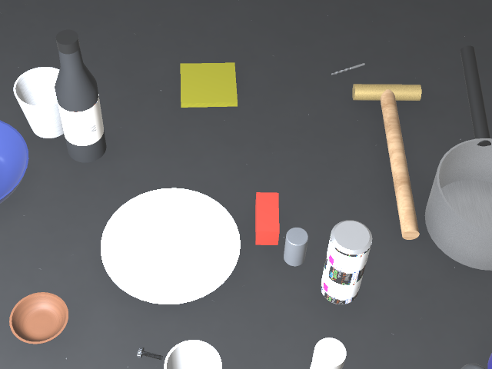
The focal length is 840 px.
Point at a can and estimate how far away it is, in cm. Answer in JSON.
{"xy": [345, 261], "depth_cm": 106.7}
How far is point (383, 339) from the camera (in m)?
1.125
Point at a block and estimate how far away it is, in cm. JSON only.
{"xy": [267, 218], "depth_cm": 119.8}
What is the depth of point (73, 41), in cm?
112.5
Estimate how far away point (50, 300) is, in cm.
112.9
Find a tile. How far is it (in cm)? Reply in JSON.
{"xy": [208, 84], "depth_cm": 139.1}
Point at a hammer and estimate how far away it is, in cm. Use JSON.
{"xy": [395, 145], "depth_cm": 130.3}
